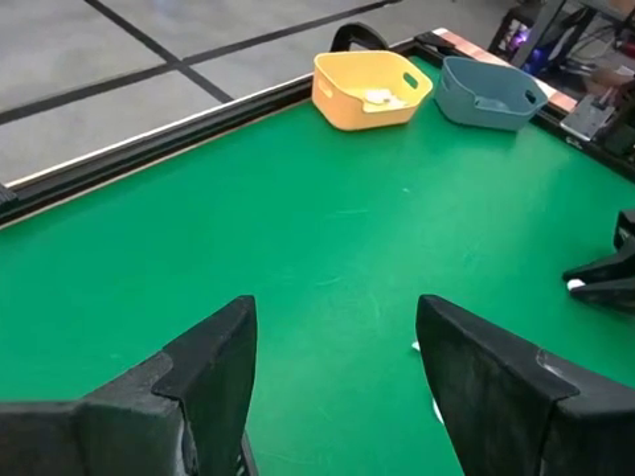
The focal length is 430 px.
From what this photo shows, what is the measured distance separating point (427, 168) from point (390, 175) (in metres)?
0.062

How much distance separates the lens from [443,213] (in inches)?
20.55

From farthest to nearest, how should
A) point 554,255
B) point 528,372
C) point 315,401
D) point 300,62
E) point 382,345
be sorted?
1. point 300,62
2. point 554,255
3. point 382,345
4. point 315,401
5. point 528,372

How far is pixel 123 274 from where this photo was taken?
358mm

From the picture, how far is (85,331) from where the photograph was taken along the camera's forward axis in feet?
1.045

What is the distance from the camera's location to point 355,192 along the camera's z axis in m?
0.505

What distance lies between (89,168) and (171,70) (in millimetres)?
1898

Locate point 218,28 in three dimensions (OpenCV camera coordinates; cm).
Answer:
(-58.3, -123.6, 249.9)

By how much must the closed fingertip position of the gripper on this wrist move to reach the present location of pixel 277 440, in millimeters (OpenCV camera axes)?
(-34, 126, 195)

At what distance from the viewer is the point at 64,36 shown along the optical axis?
2024mm

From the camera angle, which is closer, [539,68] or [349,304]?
[349,304]

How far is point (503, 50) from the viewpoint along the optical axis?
2737mm

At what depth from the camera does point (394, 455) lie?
32.1cm

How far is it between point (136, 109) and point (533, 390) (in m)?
2.022

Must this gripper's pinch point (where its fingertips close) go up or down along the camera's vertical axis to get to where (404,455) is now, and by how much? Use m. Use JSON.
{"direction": "down", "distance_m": 0.143}

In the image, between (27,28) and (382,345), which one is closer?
(382,345)

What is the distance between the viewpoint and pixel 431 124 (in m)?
0.653

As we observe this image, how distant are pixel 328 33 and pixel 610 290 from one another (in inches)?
108.57

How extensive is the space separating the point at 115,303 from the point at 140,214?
99 millimetres

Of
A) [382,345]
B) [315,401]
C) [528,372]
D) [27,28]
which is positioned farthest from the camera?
[27,28]

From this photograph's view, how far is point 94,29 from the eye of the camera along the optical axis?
2138mm

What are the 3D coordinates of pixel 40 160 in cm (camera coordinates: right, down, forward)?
(-99.8, -27.9, 148.8)

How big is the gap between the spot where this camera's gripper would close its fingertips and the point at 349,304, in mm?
293

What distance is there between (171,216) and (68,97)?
1.713 m

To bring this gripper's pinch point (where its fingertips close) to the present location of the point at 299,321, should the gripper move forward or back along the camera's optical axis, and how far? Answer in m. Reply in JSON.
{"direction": "forward", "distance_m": 0.264}

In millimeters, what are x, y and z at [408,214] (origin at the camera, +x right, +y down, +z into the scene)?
(104, -27, 503)

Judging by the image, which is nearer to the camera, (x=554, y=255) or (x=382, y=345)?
(x=382, y=345)
